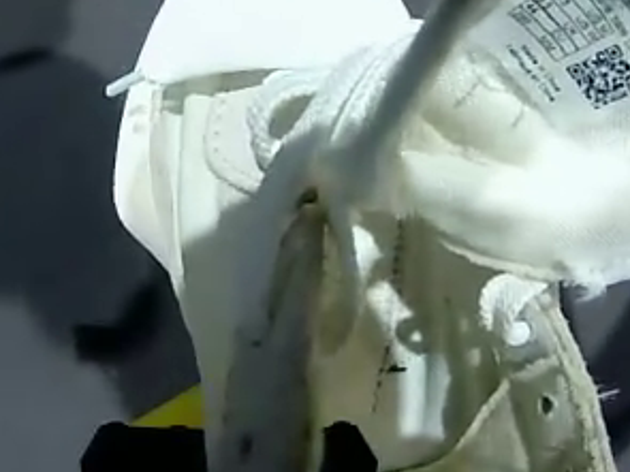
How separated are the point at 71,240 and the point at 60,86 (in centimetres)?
7.9

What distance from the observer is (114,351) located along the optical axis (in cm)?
18.0

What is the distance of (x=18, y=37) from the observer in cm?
18.8

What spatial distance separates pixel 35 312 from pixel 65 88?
0.111m

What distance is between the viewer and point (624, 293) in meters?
0.221

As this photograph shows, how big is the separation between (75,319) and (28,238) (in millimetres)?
45

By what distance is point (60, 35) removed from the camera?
192 mm

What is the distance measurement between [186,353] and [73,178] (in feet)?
0.314

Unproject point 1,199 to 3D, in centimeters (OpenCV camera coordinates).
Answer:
(-15.0, -1.7, 17.9)

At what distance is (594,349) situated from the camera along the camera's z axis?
0.214 meters

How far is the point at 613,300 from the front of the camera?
0.219m

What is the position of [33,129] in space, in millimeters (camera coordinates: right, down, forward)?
(-136, -52, 185)

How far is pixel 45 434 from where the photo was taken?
0.170 metres

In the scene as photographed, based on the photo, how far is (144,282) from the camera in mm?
186

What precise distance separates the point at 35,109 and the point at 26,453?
0.564 feet

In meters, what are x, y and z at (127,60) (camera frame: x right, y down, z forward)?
(-0.090, -0.086, 0.196)

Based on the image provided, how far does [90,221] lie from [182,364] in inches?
3.00

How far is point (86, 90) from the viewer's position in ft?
0.627
